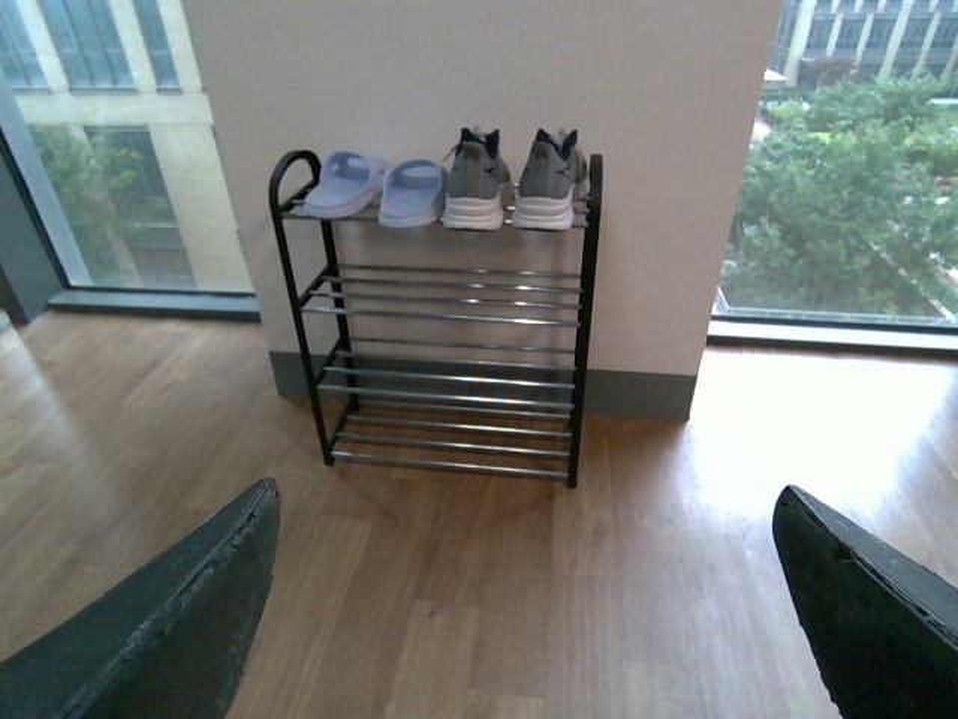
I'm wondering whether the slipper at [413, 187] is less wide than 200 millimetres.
Yes
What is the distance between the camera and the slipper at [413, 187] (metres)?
About 0.916 metres
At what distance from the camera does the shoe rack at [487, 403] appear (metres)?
About 1.302 metres
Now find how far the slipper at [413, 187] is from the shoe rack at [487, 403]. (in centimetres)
About 53.8 centimetres
